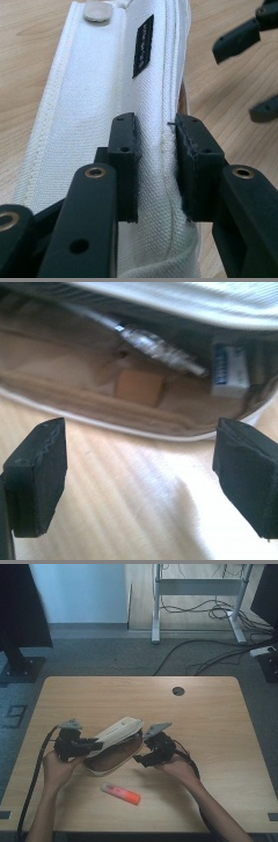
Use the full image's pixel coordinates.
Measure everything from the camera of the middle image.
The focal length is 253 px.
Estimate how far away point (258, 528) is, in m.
0.073
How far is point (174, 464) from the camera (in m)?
0.145
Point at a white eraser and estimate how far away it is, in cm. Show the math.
Pixel: (227, 369)
Edge pixels: (213, 370), (247, 371)
Size in pixels = √((247 - 213)² + (371 - 370)²) = 34 px
Physical size ≈ 1.9 cm
Depth = focal length · physical size / size in pixels = 253 · 1.9 / 34 = 14.1 cm
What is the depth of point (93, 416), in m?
0.158
